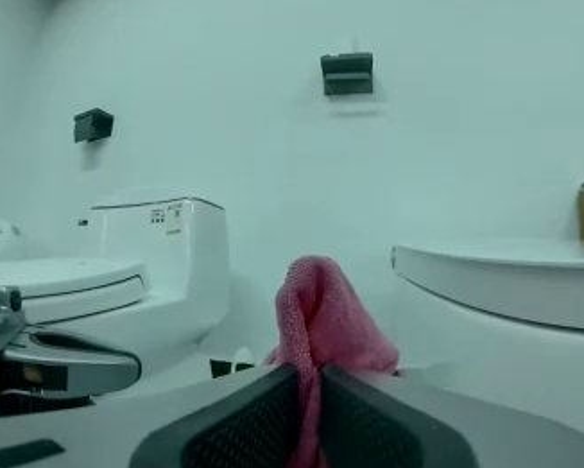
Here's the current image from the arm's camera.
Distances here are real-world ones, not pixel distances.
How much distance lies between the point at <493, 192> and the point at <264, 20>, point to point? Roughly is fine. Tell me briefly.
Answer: About 106cm, straight-line.
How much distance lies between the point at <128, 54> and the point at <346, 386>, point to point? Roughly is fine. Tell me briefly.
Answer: About 157cm, straight-line.
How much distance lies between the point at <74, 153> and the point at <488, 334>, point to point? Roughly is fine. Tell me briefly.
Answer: About 161cm, straight-line.
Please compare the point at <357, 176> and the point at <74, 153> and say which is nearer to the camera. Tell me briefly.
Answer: The closer one is the point at <357, 176>.
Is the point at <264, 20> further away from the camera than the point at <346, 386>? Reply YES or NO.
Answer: YES
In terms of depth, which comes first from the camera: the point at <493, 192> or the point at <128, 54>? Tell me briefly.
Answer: Going with the point at <493, 192>.
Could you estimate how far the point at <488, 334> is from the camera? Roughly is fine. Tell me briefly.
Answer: The camera is 18cm from the point at <488, 334>.
